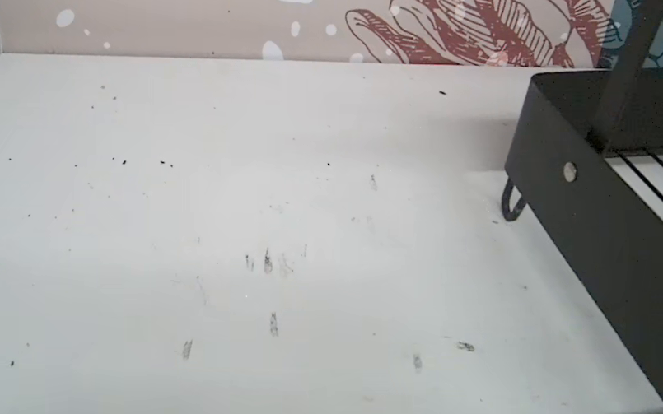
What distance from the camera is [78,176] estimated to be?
1.046 ft

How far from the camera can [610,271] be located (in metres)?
0.240

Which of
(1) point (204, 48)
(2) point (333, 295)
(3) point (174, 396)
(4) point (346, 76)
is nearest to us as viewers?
(3) point (174, 396)

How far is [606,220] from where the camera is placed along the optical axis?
24.1 centimetres

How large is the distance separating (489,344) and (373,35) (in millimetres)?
301

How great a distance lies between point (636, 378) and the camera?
0.837 feet

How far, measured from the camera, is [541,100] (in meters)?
0.279

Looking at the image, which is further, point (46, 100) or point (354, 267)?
point (46, 100)

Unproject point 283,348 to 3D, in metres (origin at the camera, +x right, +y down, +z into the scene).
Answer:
(-0.023, 0.057, 0.247)

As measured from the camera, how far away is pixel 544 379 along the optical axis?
25.0 centimetres

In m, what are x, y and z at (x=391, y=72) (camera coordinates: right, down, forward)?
(0.045, -0.102, 0.447)

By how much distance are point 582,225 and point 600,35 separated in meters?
0.310

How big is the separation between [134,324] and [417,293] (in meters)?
0.133

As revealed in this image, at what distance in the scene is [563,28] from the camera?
496mm

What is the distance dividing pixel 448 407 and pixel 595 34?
383 mm

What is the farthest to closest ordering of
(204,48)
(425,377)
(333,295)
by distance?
1. (204,48)
2. (333,295)
3. (425,377)

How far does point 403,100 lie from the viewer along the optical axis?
41.5 cm

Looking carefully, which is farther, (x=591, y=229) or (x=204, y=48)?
(x=204, y=48)

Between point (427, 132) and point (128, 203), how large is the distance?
20.2 centimetres

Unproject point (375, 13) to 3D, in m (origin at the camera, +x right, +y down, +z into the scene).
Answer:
(0.034, -0.157, 0.478)

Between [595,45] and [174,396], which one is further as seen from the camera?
[595,45]

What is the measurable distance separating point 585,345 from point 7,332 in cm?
25.6

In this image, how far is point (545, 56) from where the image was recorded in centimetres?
50.8
